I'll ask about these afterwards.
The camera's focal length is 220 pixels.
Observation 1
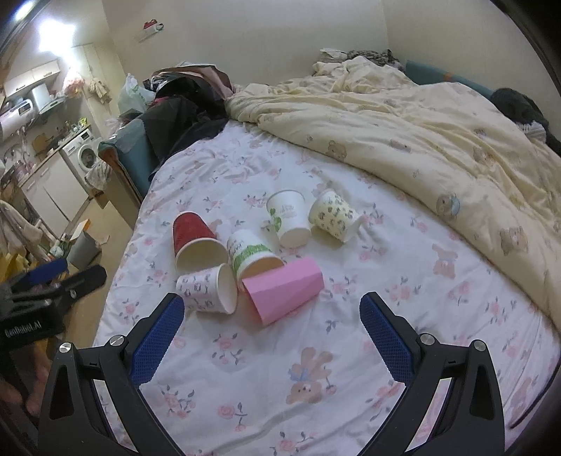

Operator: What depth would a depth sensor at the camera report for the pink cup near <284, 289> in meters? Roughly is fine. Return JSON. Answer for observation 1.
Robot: {"result_m": 0.25}
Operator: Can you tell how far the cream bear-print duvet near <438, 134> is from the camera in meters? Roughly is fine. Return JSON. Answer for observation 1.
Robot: {"result_m": 0.41}
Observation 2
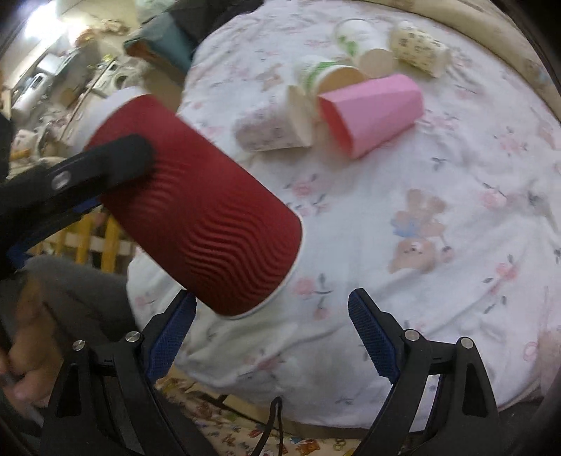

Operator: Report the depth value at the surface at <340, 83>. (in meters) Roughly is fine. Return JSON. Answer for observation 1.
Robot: {"result_m": 0.90}
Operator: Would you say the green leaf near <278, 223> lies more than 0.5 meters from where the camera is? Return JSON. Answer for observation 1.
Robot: {"result": false}
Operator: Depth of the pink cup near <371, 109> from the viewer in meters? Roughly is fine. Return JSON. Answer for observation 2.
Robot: {"result_m": 0.14}
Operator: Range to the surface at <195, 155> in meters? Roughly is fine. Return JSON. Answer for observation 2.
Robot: {"result_m": 0.08}
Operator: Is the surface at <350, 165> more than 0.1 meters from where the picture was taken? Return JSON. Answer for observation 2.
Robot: {"result": true}
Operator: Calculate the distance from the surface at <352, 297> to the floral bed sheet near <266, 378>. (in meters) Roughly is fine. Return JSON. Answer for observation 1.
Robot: {"result_m": 0.16}
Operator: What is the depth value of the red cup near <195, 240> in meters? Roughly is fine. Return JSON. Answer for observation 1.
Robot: {"result_m": 0.29}
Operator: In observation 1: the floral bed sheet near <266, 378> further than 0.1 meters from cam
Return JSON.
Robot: {"result": true}
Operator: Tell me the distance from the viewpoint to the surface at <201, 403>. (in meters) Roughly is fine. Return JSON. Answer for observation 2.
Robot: {"result_m": 0.27}
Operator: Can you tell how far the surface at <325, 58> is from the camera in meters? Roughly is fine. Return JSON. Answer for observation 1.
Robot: {"result_m": 1.09}
